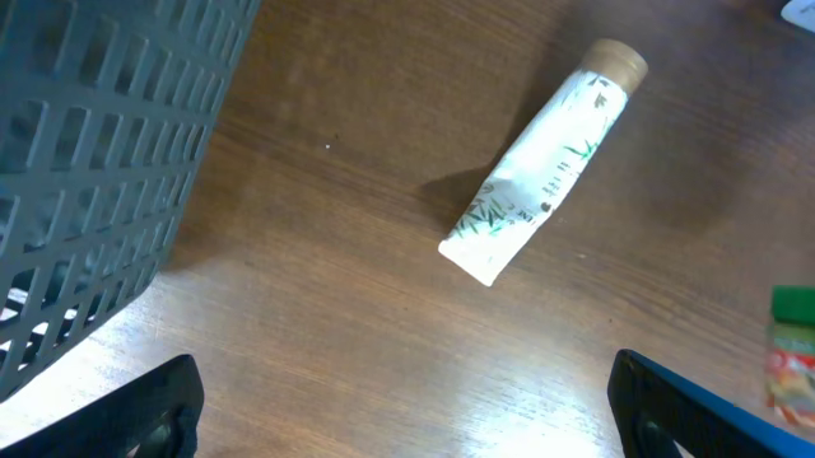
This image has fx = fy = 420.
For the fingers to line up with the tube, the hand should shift 9.9 cm to the right.
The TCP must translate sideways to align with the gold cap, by 15.1 cm to the right.
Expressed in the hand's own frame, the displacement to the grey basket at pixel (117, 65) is 12.6 cm to the left, 5.8 cm up and 12.0 cm forward.
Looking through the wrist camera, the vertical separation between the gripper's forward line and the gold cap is 5.2 cm up.
